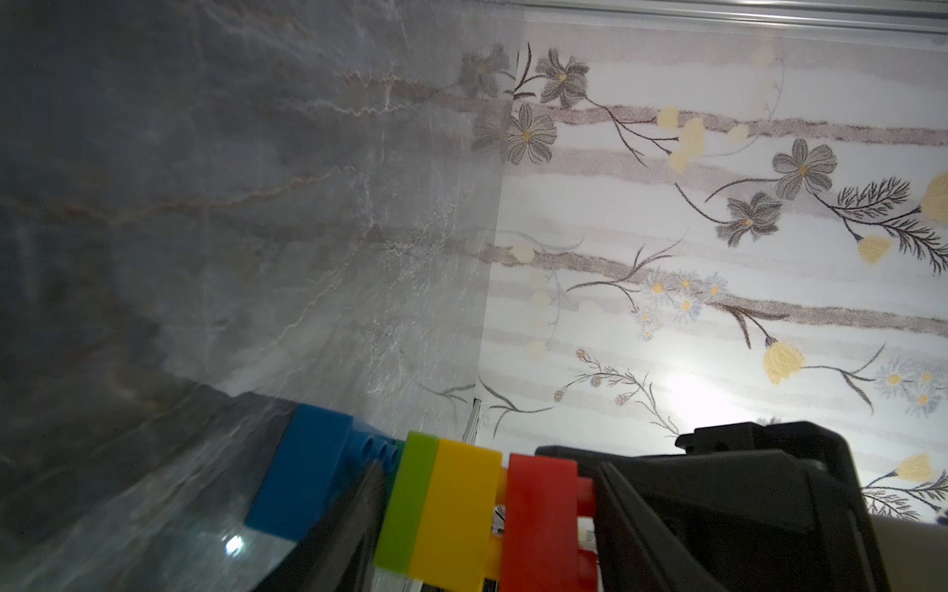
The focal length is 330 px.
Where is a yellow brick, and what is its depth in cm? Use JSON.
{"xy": [449, 558], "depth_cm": 8.5}
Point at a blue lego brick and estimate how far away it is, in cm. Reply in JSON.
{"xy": [331, 442], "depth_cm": 9.9}
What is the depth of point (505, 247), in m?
0.69
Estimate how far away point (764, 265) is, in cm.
62.1
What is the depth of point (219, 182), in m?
0.07
